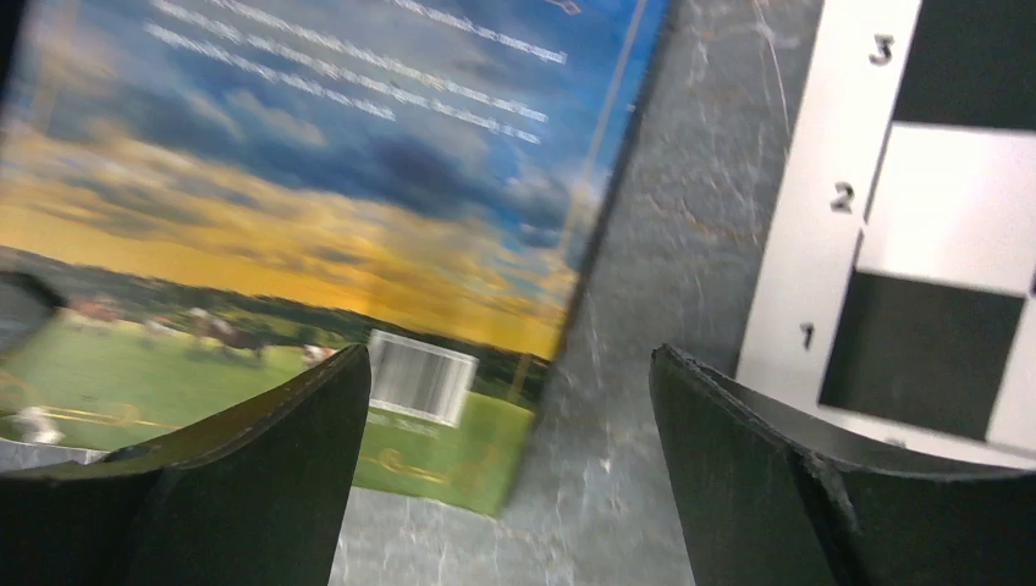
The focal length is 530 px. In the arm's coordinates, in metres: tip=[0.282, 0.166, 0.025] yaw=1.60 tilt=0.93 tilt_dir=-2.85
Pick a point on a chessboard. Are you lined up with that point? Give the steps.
Chessboard: at (890, 347)
Where the gripper would land if lowered straight down: (516, 352)
Error right in the image ~ 0.096 m
Error up in the image ~ 0.003 m
Image right, in the arm's axes = (cos(yaw), sin(yaw)) = (cos(1.60), sin(1.60)) = (-0.029, 1.000)
Image up, in the arm's axes = (-sin(yaw), cos(yaw)) = (-1.000, -0.029)
Move = error right * image right + error up * image up = 0.096 * (-0.029, 1.000) + 0.003 * (-1.000, -0.029) = (-0.006, 0.096) m
Target = tip + move = (0.282, 0.166) + (-0.006, 0.096) = (0.276, 0.262) m
Length of the move = sqrt((-0.006)**2 + 0.096**2) = 0.096 m
Lined up (within 0.02 m)? 0.096 >= 0.02, so no
